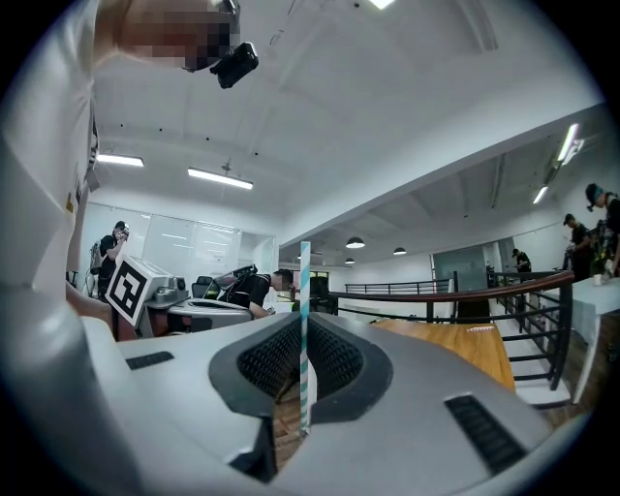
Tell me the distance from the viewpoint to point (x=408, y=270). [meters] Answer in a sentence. Along the camera's viewing axis, point (x=408, y=270) is 6.219 m out.
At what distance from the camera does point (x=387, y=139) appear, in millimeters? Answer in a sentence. Seen from the camera, point (x=387, y=139) lies at a depth of 1634 mm.
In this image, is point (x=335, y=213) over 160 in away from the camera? No
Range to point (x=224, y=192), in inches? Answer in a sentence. Relative to the camera, point (x=224, y=192) sits at a depth of 137.2 in.
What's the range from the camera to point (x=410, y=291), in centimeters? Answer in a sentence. Point (x=410, y=291) has a depth from the camera of 602.0 cm.
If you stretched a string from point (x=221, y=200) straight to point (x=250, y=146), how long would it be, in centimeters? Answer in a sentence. The actual distance between point (x=221, y=200) and point (x=250, y=146) is close to 162.5 cm.
